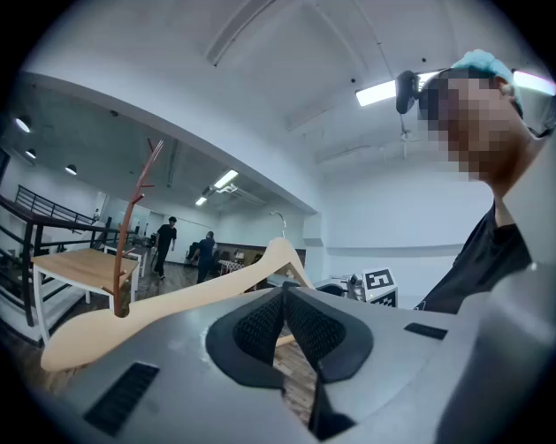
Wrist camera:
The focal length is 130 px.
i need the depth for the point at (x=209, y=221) From where the picture was taken, the point at (x=209, y=221) is about 560 cm away.
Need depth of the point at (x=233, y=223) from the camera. From the lens, the point at (x=233, y=223) is about 520 cm away.
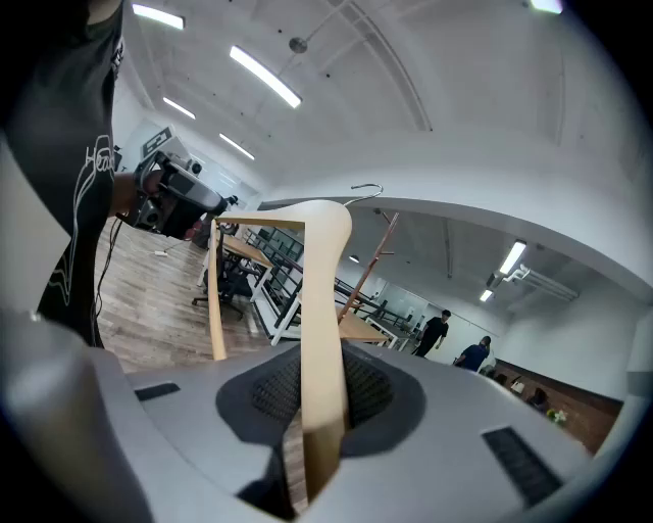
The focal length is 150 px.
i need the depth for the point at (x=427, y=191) From where the picture was taken, the point at (x=427, y=191) is about 123 cm away.
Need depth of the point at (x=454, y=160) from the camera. From the lens, the point at (x=454, y=160) is about 112 cm away.
